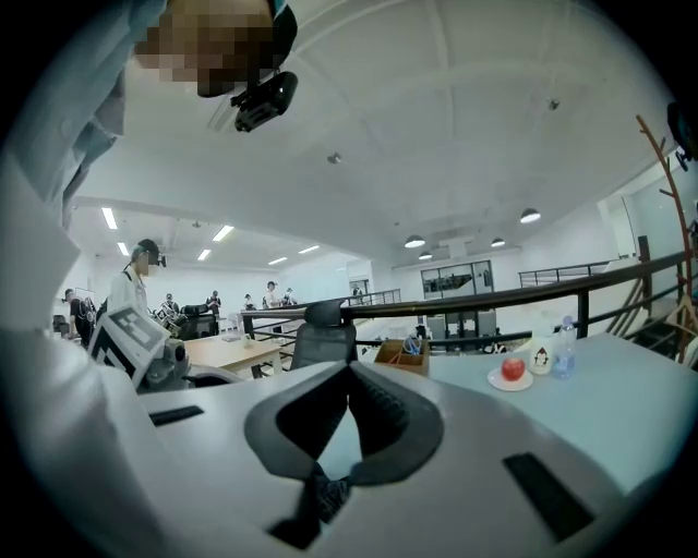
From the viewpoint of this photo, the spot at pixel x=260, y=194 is 2.12 metres away.
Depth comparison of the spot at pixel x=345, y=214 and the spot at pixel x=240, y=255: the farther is the spot at pixel x=240, y=255.
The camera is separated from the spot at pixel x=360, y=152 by 2.49 metres.
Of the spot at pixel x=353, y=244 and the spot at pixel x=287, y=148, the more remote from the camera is the spot at pixel x=353, y=244.
